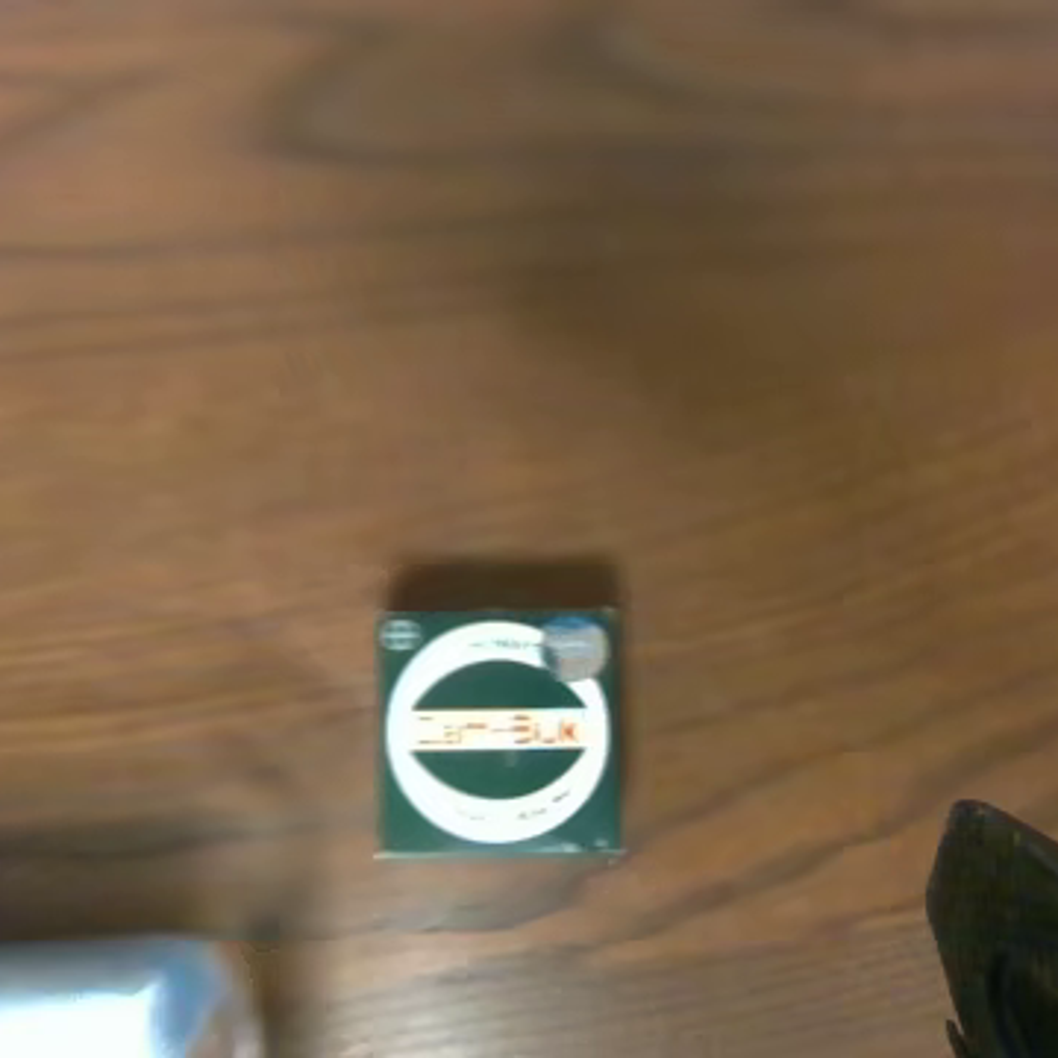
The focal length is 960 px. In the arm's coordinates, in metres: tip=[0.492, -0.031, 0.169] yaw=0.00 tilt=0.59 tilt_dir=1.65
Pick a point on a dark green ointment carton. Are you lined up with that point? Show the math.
Dark green ointment carton: pixel (498, 677)
Going straight down, the gripper lands at: (490, 755)
Offset right in the picture ≈ 0.002 m
Offset up in the picture ≈ 0.020 m
Picture right, in the arm's axes = (cos(yaw), sin(yaw)) = (cos(0.00), sin(0.00)) = (1.000, 0.000)
Picture up, in the arm's axes = (-sin(yaw), cos(yaw)) = (0.000, 1.000)
Move = offset right * picture right + offset up * picture up = 0.002 * (1.000, 0.000) + 0.020 * (0.000, 1.000) = (0.002, 0.020) m
New position = tip + move = (0.492, -0.031) + (0.002, 0.020) = (0.494, -0.011) m
Distance to move = sqrt(0.002^2 + 0.020^2) = 0.02010 m
Lined up (within 0.02 m)? 0.02010 >= 0.02, so no
